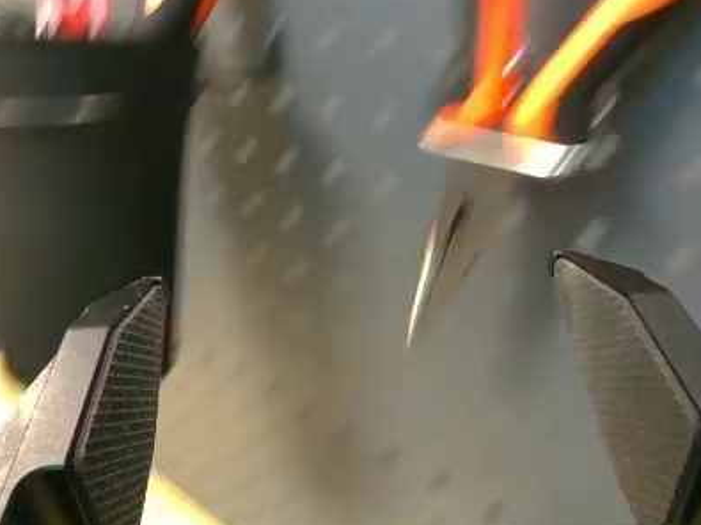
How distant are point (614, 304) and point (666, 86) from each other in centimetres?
10.4

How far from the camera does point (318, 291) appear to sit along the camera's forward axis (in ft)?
0.962

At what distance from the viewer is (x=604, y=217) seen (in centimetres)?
20.7

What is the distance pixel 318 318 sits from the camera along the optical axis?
0.980 feet

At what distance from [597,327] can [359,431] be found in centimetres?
20.7

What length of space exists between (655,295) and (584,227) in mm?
113

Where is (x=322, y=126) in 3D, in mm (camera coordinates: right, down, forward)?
(-11, -50, 259)

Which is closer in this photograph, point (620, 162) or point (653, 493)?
point (653, 493)

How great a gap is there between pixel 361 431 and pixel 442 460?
0.040 metres

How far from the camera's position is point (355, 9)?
0.760 feet

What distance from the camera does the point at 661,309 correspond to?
0.100 metres

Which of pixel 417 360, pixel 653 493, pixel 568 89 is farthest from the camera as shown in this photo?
pixel 417 360

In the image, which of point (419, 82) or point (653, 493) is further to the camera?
point (419, 82)

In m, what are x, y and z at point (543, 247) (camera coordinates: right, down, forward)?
(0.060, -0.005, 0.222)

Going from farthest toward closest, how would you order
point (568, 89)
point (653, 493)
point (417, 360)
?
point (417, 360) → point (568, 89) → point (653, 493)

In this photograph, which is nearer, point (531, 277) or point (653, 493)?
point (653, 493)

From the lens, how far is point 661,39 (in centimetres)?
18.1

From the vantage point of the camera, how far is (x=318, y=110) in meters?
0.257

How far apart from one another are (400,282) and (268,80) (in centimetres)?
9.3

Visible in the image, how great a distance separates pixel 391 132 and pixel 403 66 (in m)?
0.023

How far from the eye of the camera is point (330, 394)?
311mm

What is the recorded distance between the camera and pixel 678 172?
0.623ft

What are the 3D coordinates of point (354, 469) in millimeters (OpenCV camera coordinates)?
(1, 94, 319)
